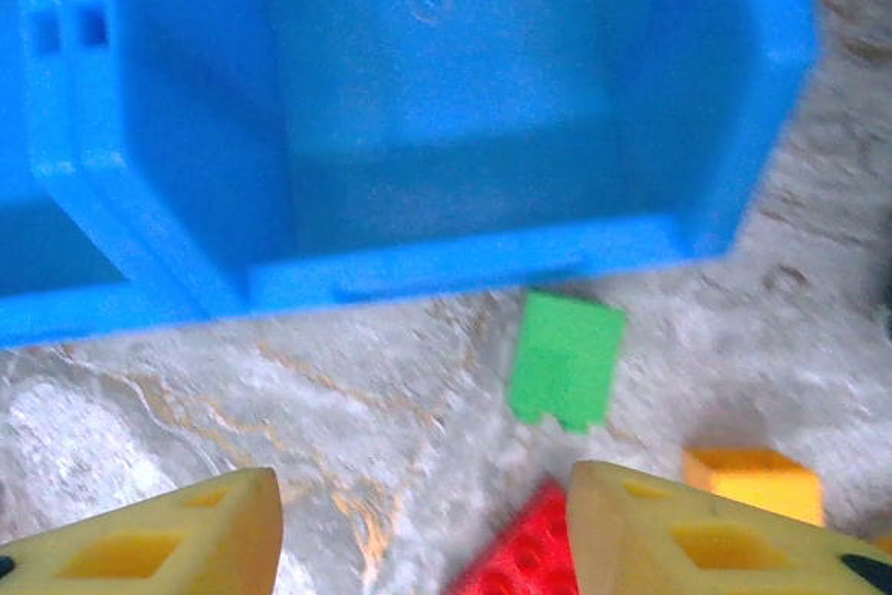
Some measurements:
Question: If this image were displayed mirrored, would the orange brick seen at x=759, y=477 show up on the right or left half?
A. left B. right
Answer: A. left

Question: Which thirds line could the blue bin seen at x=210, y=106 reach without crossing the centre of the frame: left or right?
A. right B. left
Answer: B. left

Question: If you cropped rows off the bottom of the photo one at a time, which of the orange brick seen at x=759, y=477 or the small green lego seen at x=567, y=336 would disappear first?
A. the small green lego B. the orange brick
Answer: B. the orange brick

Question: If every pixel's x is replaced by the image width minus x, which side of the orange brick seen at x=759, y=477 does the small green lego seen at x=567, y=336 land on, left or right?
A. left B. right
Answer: B. right

